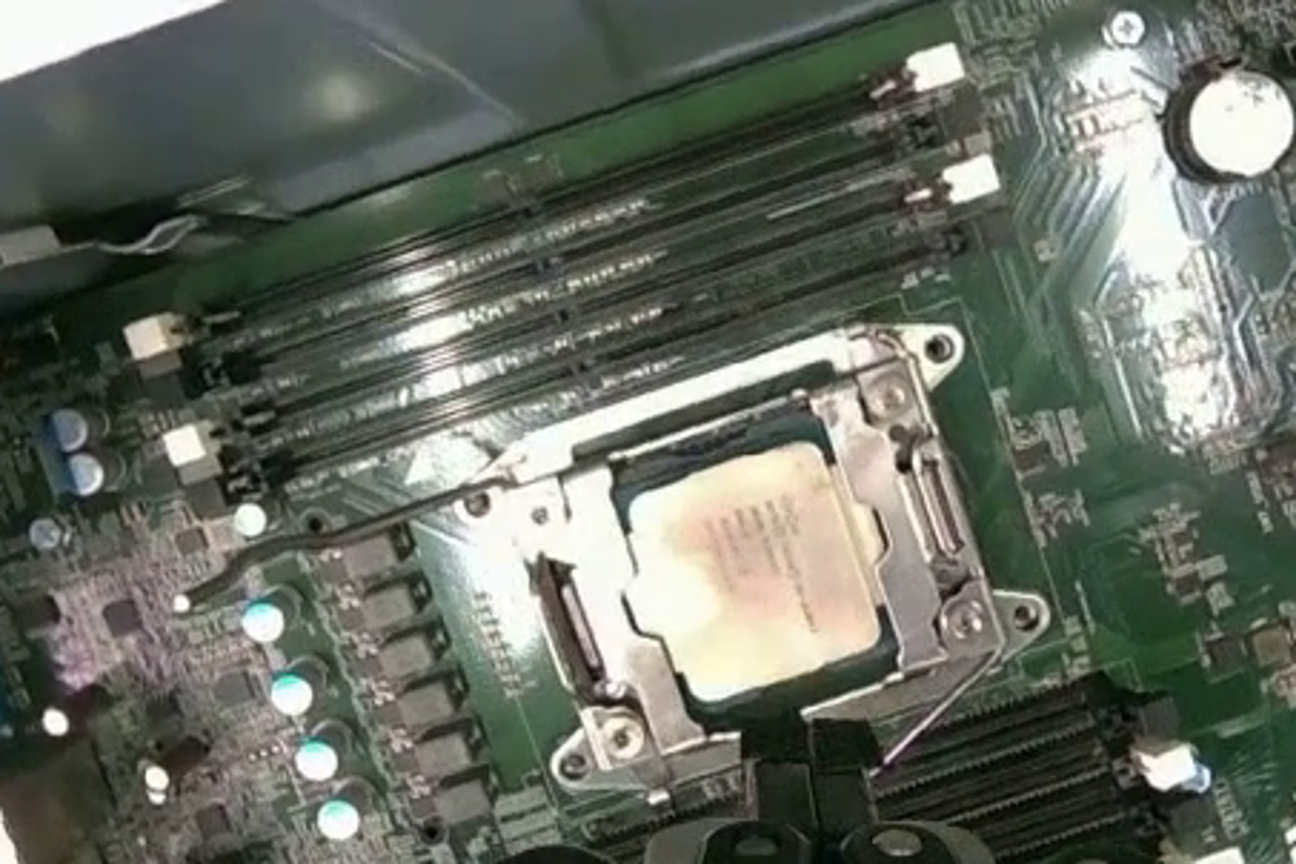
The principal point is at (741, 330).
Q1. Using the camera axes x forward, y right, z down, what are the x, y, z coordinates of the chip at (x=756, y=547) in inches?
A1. 8.5, 0.1, 1.6

